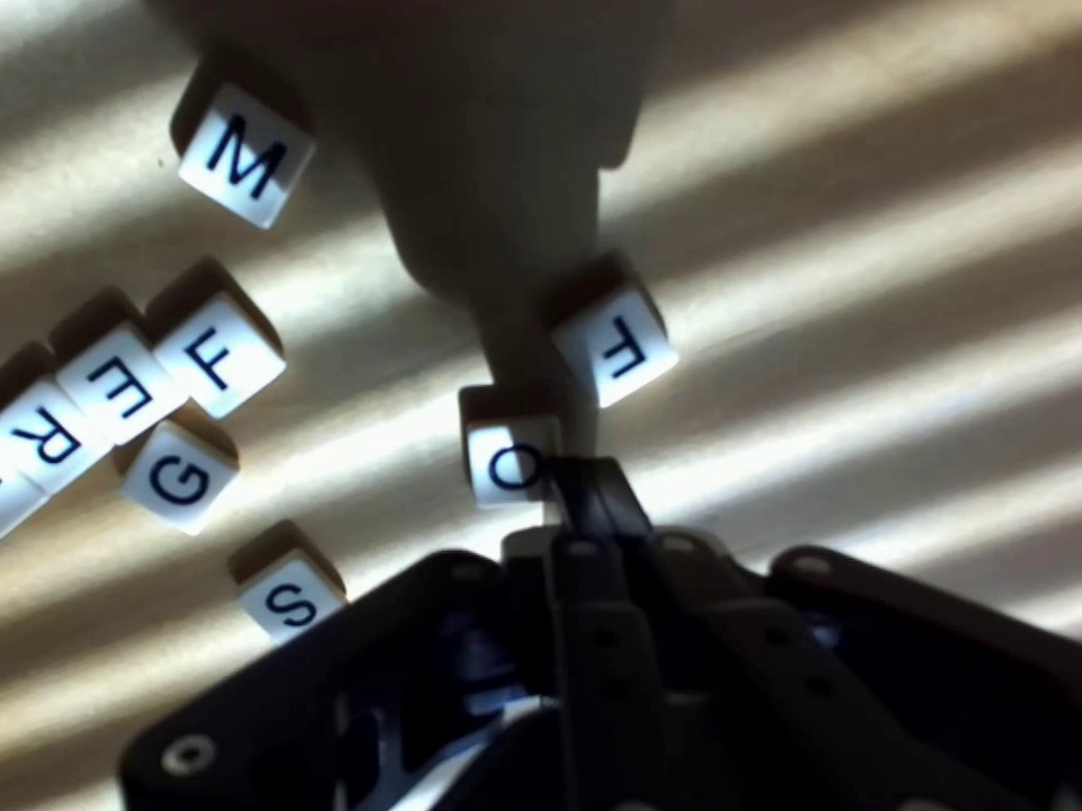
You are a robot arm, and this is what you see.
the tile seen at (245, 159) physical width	0.019 metres.
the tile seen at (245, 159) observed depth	0.144 metres.
